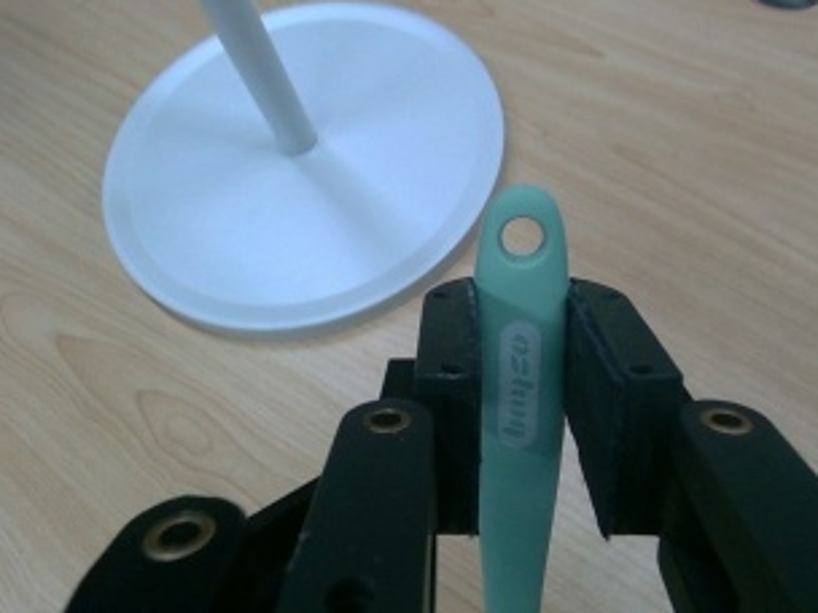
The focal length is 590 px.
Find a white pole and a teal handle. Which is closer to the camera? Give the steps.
White pole: at (230, 28), depth ~ 23.2 cm
Teal handle: at (520, 280), depth ~ 9.8 cm
Depths: 9.8 < 23.2
Answer: teal handle
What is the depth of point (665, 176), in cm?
28.5
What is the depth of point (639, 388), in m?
0.074
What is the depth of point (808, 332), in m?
0.245
